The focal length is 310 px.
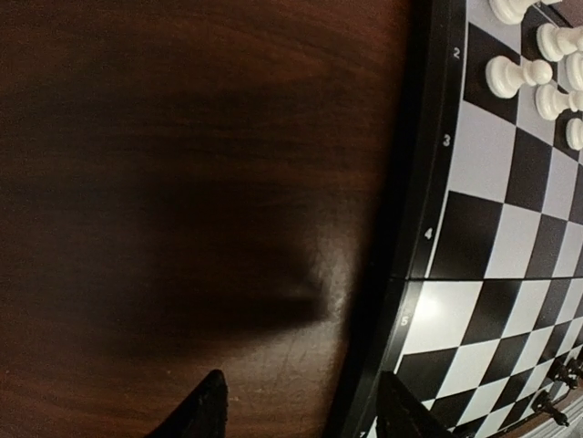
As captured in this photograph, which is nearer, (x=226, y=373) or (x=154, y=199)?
(x=154, y=199)

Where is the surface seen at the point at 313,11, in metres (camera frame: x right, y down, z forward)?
(0.005, -0.071, 0.084)

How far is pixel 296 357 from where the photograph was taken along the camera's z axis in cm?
11.5

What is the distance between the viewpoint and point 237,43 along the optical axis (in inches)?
3.22

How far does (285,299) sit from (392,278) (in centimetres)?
3.8

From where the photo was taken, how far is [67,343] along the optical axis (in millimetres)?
91

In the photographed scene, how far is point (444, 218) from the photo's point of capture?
98 millimetres

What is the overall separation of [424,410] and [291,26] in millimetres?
118

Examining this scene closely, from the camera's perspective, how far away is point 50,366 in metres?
0.09

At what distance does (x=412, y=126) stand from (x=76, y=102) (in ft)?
0.36

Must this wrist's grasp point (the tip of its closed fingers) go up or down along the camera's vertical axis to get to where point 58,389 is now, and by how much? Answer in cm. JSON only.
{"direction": "down", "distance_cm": 1.8}

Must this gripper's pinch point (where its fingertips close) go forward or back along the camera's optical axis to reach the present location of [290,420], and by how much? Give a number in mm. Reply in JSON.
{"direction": "forward", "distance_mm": 32}

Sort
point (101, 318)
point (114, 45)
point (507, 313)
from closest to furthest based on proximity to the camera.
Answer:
1. point (114, 45)
2. point (101, 318)
3. point (507, 313)

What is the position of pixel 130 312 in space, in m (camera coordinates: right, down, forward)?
(-0.060, 0.030, 0.094)

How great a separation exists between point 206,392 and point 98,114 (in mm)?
89

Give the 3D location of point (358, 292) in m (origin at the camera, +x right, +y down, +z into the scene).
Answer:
(0.022, 0.025, 0.114)

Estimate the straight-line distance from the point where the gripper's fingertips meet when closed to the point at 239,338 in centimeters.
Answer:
3.0

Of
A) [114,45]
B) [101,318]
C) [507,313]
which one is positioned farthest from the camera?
[507,313]

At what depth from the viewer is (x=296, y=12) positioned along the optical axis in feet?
0.27

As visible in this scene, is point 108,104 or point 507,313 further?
point 507,313

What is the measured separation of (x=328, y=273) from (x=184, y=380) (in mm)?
71

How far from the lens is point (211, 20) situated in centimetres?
7.8

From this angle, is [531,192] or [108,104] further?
[531,192]

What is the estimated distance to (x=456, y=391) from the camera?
4.95 inches

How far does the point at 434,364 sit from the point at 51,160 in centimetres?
16.4

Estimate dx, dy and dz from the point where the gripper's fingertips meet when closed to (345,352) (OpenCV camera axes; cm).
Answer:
(1.8, -0.1, 2.8)

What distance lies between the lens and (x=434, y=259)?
10.1 centimetres
